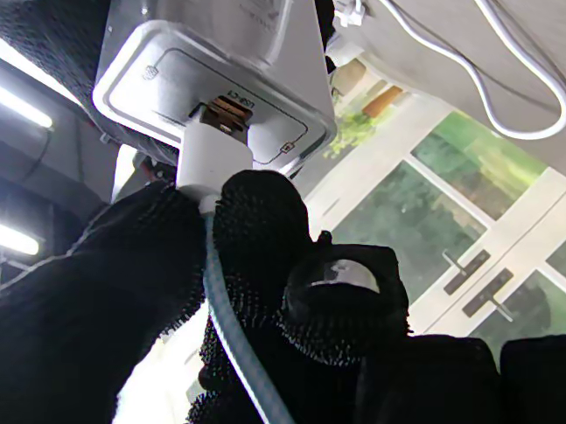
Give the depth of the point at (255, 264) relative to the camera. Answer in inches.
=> The camera is 3.6 in from the point at (255, 264).
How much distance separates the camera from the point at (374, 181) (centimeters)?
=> The point at (374, 181) sits about 74.3 cm away.
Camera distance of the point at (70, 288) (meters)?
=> The camera is 0.076 m from the point at (70, 288).
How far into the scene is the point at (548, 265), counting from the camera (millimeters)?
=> About 494 mm.
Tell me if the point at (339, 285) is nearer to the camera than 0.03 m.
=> No
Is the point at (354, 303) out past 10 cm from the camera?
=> No
